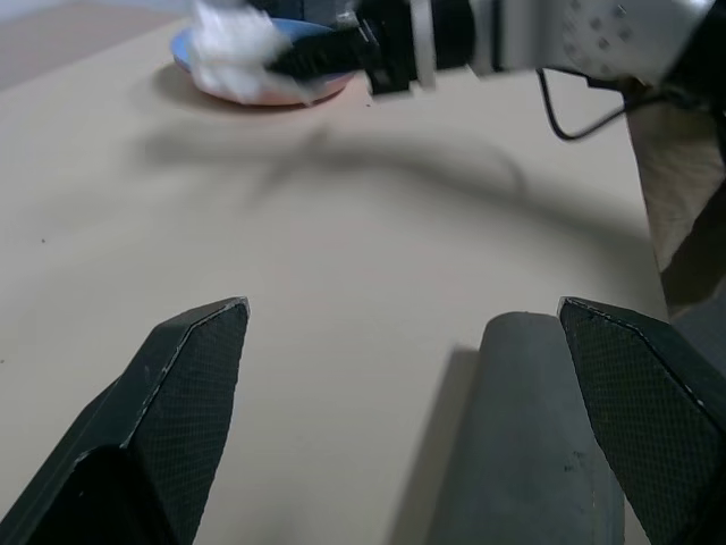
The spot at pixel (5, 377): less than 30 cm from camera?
Yes.

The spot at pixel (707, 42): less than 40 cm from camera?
Yes.

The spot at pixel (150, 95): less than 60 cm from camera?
Yes.

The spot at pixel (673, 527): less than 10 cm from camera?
Yes.

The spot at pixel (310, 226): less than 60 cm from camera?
Yes.

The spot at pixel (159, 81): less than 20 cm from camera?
No.

